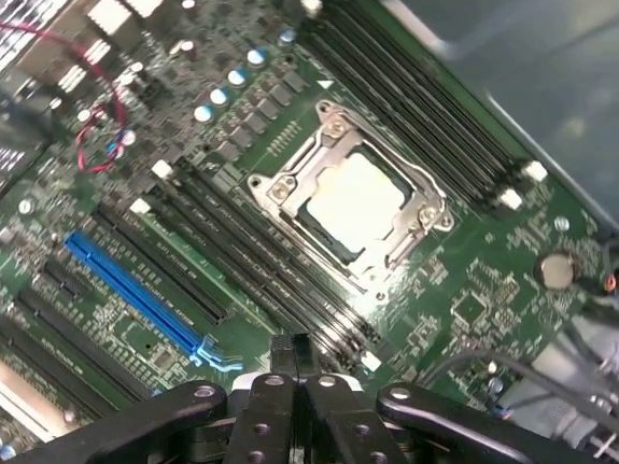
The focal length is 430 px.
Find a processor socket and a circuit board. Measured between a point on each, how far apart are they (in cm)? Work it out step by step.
Processor socket: at (350, 200), depth: about 23.0 cm
Circuit board: at (464, 290), depth: about 24.3 cm
Offset in the image plane: about 8.5 cm
Depth offset = 24.3 - 23.0 = 1.3 cm
Straight-line distance = sqrt(offset in the image plane^2 + depth offset^2) = sqrt(8.5^2 + 1.3^2) = 8.6 cm
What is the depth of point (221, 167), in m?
0.233
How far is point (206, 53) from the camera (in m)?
0.230
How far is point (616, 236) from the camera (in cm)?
23.7
